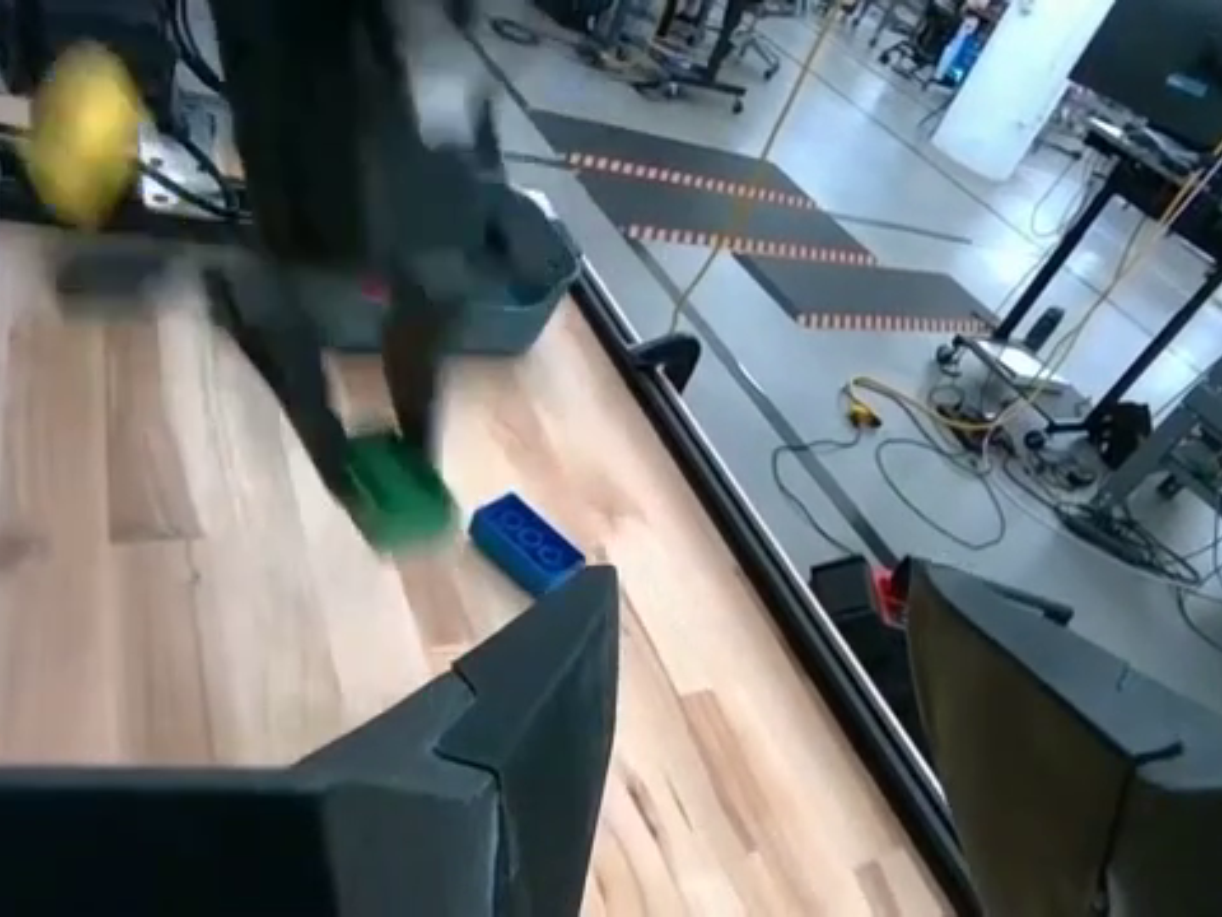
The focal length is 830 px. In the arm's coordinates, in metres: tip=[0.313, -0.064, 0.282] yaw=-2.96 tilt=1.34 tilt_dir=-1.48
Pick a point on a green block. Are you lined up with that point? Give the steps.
Green block: pixel (395, 490)
Going straight down, the gripper lands: below the image
Gap right in the image ~ -0.071 m
Gap up in the image ~ 0.182 m
Image right, in the arm's axes = (cos(yaw), sin(yaw)) = (cos(-2.96), sin(-2.96)) = (-0.984, -0.181)
Image up, in the arm's axes = (-sin(yaw), cos(yaw)) = (0.181, -0.984)
Move = gap right * image right + gap up * image up = -0.071 * (-0.984, -0.181) + 0.182 * (0.181, -0.984) = (0.103, -0.166) m
Target = tip + move = (0.313, -0.064) + (0.103, -0.166) = (0.416, -0.230) m
Length of the move = sqrt(0.103**2 + (-0.166)**2) = 0.195 m
Lined up (within 0.02 m)? 0.195 >= 0.02, so no
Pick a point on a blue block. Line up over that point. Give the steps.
Blue block: pixel (525, 541)
Going straight down, the gripper lands: below the image
Gap right in the image ~ -0.008 m
Gap up in the image ~ 0.290 m
Image right, in the arm's axes = (cos(yaw), sin(yaw)) = (cos(-2.96), sin(-2.96)) = (-0.984, -0.181)
Image up, in the arm's axes = (-sin(yaw), cos(yaw)) = (0.181, -0.984)
Move = gap right * image right + gap up * image up = -0.008 * (-0.984, -0.181) + 0.290 * (0.181, -0.984) = (0.060, -0.284) m
Target = tip + move = (0.313, -0.064) + (0.060, -0.284) = (0.373, -0.348) m
Length of the move = sqrt(0.060**2 + (-0.284)**2) = 0.290 m
Already lined up (within 0.02 m)? 0.290 >= 0.02, so no
